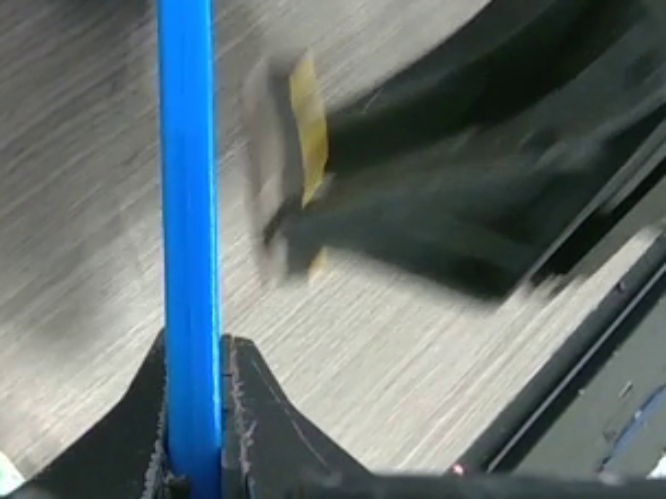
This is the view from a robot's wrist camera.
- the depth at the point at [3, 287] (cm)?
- Around 29.5 centimetres.
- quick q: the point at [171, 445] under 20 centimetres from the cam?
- yes
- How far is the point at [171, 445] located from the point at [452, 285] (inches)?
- The distance is about 7.8 inches.
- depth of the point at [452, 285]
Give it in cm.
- About 28.5 centimetres from the camera.
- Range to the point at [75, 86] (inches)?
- Approximately 11.8 inches.
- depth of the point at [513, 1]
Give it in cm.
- Maybe 27.4 centimetres.
